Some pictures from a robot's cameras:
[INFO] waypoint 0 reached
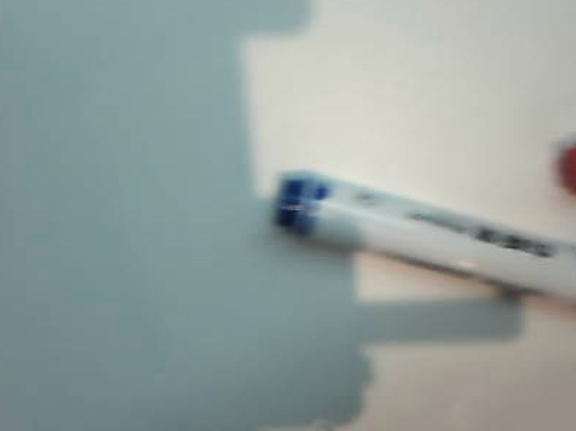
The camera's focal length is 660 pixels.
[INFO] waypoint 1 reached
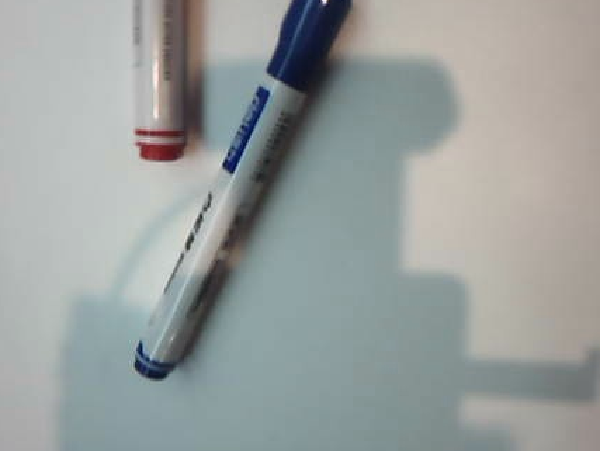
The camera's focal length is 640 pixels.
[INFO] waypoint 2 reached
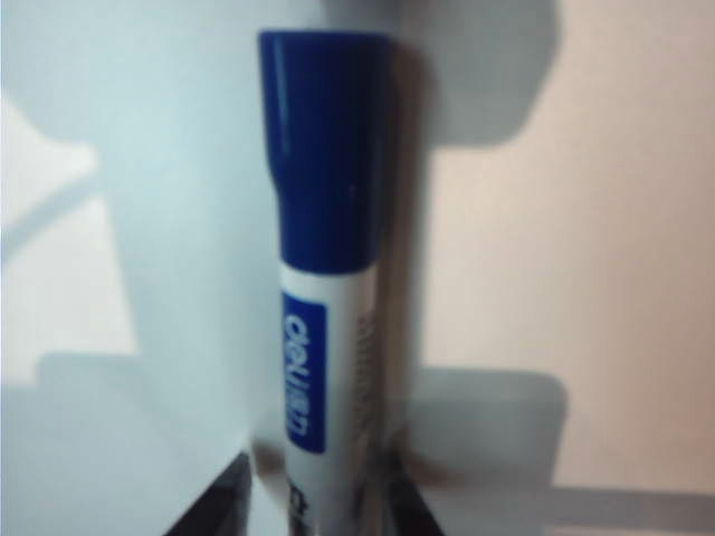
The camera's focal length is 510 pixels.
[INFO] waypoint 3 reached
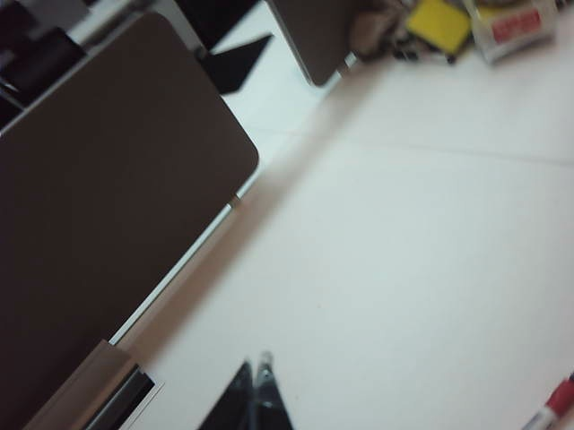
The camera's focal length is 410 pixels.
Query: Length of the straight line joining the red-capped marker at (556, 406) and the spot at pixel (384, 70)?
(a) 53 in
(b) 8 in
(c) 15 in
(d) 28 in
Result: d
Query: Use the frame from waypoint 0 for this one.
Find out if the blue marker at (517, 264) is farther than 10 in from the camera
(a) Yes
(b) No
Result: b
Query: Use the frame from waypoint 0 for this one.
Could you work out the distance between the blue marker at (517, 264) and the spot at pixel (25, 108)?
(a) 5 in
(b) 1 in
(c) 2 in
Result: a
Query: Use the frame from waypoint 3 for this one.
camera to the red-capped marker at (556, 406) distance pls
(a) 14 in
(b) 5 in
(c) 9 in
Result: a
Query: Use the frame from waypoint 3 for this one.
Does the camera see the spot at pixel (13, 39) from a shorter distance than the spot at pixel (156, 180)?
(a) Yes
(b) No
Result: b
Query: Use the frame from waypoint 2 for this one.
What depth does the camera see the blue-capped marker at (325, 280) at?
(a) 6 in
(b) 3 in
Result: b
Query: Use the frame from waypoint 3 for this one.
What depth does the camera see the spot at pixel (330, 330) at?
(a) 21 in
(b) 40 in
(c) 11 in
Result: a
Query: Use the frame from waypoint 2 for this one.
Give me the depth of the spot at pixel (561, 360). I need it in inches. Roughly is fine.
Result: 4 in.
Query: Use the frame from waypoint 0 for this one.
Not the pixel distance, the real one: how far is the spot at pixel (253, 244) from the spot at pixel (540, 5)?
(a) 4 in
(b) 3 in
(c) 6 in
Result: a
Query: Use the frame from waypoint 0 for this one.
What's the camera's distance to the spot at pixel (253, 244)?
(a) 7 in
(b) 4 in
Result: a
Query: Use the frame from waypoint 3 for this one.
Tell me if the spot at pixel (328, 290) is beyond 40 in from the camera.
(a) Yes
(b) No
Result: b
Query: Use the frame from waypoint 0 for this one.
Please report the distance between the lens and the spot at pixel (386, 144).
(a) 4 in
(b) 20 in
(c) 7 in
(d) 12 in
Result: c
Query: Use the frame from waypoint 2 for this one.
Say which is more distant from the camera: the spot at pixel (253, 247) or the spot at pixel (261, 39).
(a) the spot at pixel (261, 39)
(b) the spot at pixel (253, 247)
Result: b
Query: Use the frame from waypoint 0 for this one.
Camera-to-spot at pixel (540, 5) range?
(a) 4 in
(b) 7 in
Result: b
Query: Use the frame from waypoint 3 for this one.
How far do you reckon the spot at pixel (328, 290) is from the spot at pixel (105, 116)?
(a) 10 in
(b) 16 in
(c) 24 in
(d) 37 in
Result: b
